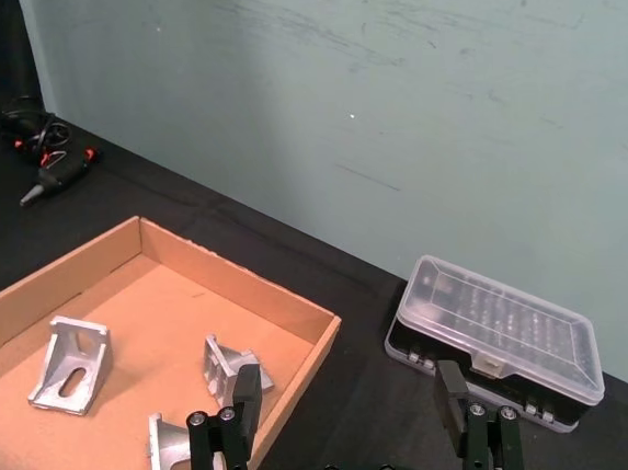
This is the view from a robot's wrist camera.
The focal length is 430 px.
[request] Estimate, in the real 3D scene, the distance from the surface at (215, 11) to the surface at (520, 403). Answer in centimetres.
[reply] 69.9 cm
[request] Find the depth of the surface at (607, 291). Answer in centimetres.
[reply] 60.9 cm
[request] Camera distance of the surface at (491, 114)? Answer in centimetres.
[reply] 57.3 cm
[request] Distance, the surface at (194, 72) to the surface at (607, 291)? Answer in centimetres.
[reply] 75.8 cm
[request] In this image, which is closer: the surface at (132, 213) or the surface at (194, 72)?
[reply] the surface at (132, 213)
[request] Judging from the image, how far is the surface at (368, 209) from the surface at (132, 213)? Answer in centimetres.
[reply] 40.8 cm
